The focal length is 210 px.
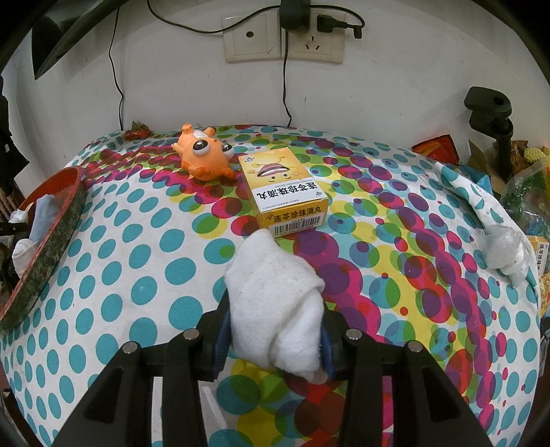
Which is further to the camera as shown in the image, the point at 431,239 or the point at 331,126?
the point at 331,126

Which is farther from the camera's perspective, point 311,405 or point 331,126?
point 331,126

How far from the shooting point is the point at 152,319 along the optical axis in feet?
0.396

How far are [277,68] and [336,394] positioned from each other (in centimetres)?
35.9

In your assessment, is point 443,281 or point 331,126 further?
point 331,126

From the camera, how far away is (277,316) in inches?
3.22

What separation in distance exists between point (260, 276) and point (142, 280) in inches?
4.22

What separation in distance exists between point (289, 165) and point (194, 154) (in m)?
0.092

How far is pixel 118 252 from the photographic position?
0.158 metres

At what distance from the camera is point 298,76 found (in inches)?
9.25

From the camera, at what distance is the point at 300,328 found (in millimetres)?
78

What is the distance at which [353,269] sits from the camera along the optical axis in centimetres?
14.1

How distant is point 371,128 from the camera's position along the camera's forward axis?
267 millimetres

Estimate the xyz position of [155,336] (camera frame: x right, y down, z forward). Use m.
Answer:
(-0.077, 0.065, 0.113)

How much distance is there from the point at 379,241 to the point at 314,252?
5.7cm

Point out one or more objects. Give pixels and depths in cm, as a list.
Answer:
- rolled white cloth [275, 303]: 8.5 cm
- dotted tablecloth [137, 275]: 14.3 cm
- orange toy [203, 158]: 18.5 cm
- yellow box [282, 189]: 15.2 cm

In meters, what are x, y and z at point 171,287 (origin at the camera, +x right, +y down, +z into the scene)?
(-0.072, 0.036, 0.137)

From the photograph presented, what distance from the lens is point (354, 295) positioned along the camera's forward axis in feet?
0.421
